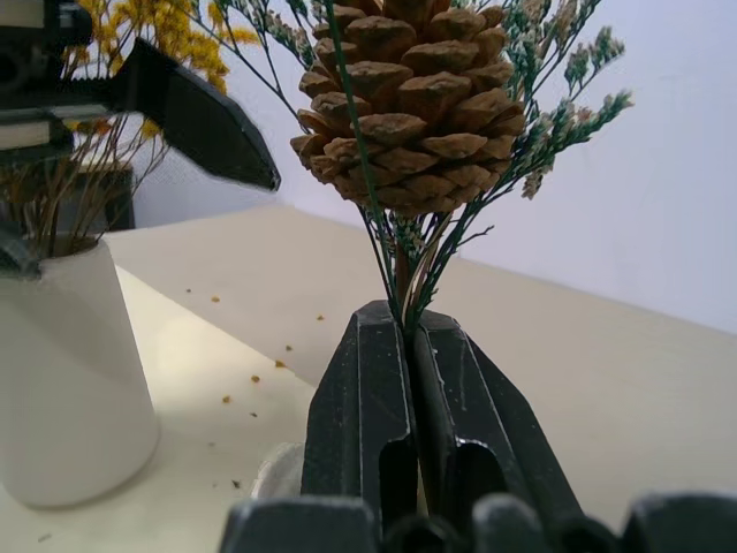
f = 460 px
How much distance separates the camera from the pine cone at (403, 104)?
8.1 cm

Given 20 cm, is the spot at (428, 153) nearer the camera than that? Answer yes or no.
yes

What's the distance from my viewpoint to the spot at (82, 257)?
23.1 cm

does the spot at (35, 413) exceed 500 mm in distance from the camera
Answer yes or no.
no

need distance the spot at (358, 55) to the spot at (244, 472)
25.2 cm

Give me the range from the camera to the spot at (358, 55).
8.4 cm

